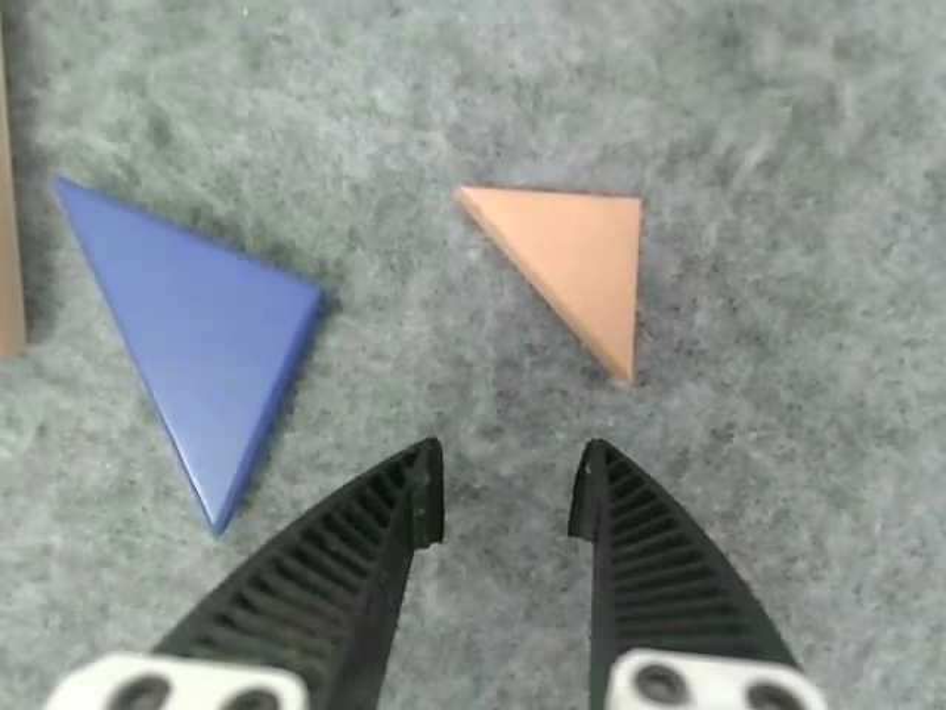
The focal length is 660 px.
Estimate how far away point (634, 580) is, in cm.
9.3
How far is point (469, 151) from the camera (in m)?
0.128
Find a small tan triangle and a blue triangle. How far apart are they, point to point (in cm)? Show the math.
Small tan triangle: at (569, 265), depth ≈ 12.2 cm
Blue triangle: at (201, 333), depth ≈ 11.5 cm
Difference across the image ≈ 6.5 cm
Depth difference = 12.2 - 11.5 = 0.7 cm
Straight-line distance = sqrt(difference across the image^2 + depth difference^2) = sqrt(6.5^2 + 0.7^2) = 6.5 cm
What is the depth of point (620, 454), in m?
0.119
